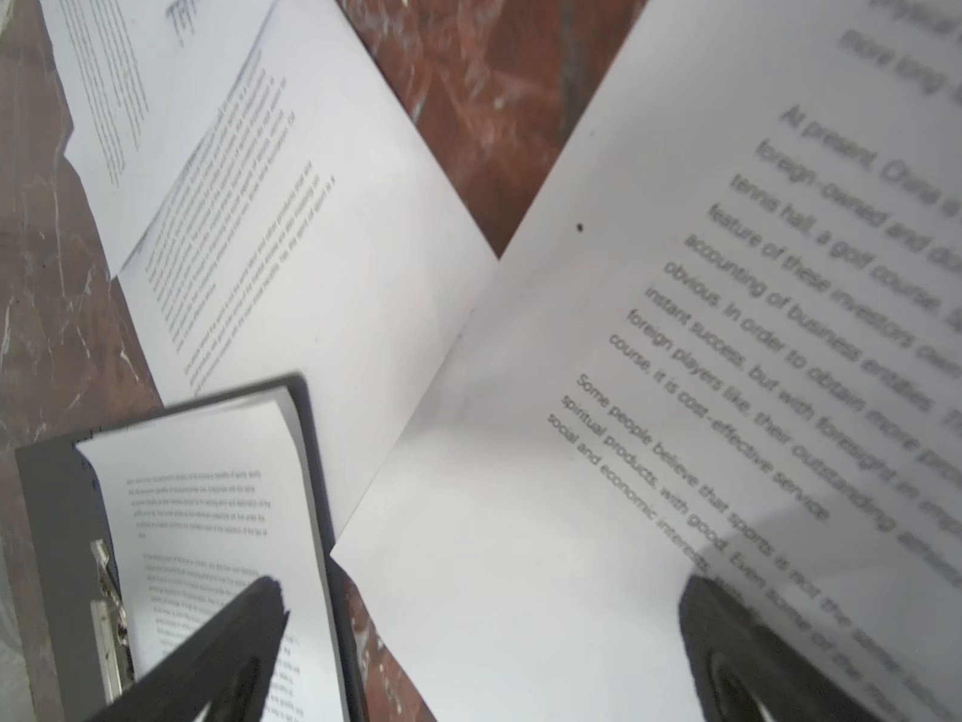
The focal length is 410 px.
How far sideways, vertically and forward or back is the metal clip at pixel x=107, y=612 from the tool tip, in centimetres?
The end effector reaches the metal clip at pixel x=107, y=612 with its fingertips after moving 24.2 centimeters to the left, 17.0 centimeters down and 11.1 centimeters forward.

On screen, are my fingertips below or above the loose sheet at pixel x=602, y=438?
In the photo, the fingertips are below the loose sheet at pixel x=602, y=438.

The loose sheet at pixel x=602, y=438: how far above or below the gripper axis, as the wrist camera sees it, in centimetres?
On the wrist cam picture, the loose sheet at pixel x=602, y=438 is away from where the fingers aim, vertically, by 2.6 centimeters up.

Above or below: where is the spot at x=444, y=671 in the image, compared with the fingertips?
The spot at x=444, y=671 appears below the fingertips in the image.

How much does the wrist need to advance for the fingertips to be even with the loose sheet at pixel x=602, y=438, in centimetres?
Measured along the approach axis, the fingertips are short of the loose sheet at pixel x=602, y=438 by 2.1 centimeters.

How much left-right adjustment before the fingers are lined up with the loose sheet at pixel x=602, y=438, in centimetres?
The side offset from the fingertips to the loose sheet at pixel x=602, y=438 works out to 3.3 centimeters to the right.

